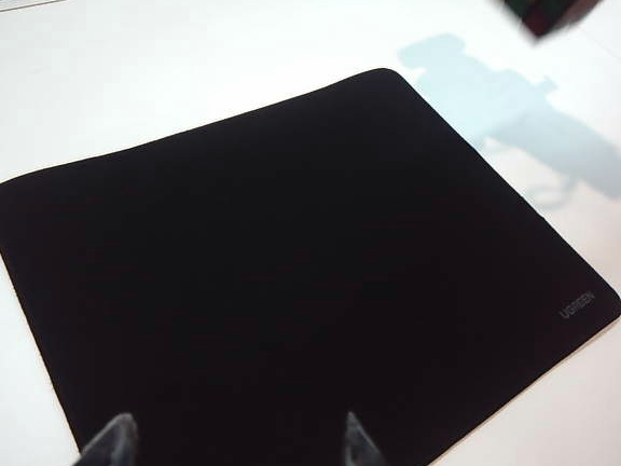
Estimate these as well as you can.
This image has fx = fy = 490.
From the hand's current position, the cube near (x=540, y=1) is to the right.
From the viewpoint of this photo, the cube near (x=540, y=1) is 343 mm away.
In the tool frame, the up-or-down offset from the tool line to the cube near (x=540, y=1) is 59 mm up.
